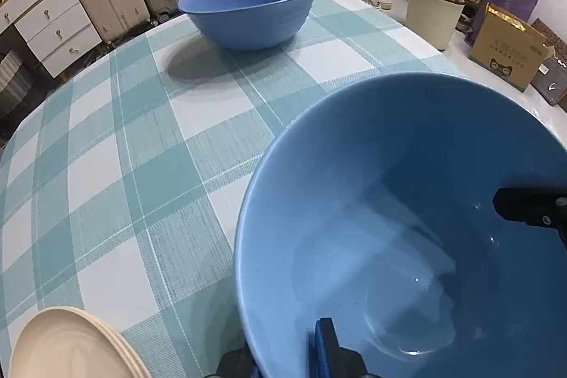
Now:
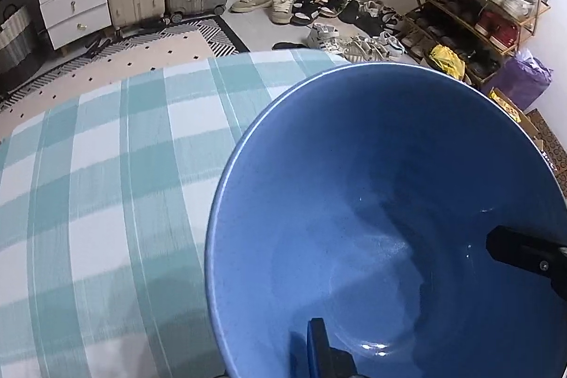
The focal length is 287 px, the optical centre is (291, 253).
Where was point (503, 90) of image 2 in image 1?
[498, 4]
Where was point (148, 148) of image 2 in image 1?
[137, 85]
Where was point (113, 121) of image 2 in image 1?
[104, 80]
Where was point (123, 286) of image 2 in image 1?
[115, 199]
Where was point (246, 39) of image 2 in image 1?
hidden
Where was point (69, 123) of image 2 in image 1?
[66, 98]
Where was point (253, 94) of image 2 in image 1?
hidden
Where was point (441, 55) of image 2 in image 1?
out of view
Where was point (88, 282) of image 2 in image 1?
[83, 207]
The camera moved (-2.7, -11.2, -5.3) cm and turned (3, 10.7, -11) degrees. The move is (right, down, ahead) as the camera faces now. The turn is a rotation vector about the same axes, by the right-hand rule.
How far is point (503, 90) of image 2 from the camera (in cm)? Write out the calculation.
In image 1: (498, 4)
Lens distortion: too large to triangulate
Estimated depth: about 91.0 cm
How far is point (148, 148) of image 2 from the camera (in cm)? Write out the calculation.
In image 1: (137, 85)
Lens distortion: too large to triangulate
Estimated depth: about 31.9 cm
